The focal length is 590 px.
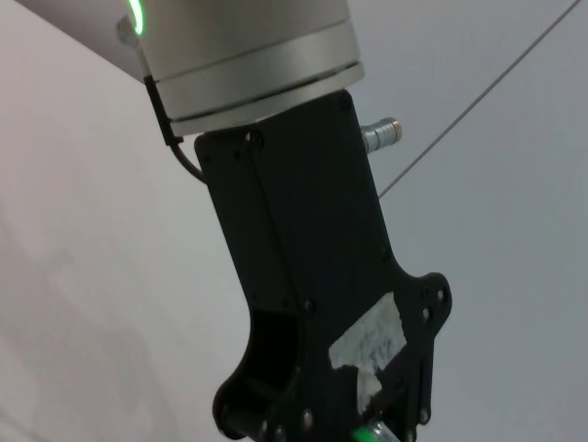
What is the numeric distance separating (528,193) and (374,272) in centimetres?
31.2

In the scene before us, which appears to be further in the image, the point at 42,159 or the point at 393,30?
the point at 393,30

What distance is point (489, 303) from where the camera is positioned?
1.441ft

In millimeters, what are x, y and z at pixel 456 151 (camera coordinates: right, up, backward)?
(134, 57, -484)

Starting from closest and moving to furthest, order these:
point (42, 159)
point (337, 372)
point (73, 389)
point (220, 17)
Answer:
1. point (220, 17)
2. point (337, 372)
3. point (73, 389)
4. point (42, 159)

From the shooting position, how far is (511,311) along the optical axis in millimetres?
428

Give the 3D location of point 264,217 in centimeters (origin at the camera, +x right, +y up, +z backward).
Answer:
(-0.7, 0.1, -14.2)

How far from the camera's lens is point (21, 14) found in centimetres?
44.4

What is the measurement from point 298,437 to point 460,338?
318 mm

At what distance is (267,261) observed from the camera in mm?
150

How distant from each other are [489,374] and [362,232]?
308 mm

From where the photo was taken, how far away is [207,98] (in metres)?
0.133

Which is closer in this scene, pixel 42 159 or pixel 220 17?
pixel 220 17

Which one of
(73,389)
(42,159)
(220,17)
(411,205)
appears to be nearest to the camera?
(220,17)

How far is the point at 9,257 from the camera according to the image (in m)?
0.296

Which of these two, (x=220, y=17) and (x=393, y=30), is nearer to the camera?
(x=220, y=17)

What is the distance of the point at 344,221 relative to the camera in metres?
0.159

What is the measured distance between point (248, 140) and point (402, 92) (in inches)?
16.49

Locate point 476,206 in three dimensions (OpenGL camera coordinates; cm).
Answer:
(14.3, 1.1, -46.4)

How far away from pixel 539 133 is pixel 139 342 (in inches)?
12.80

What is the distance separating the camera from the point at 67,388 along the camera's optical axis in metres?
0.270

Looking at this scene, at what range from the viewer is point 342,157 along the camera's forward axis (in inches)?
6.14

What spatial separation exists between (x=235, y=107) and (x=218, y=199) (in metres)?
0.028
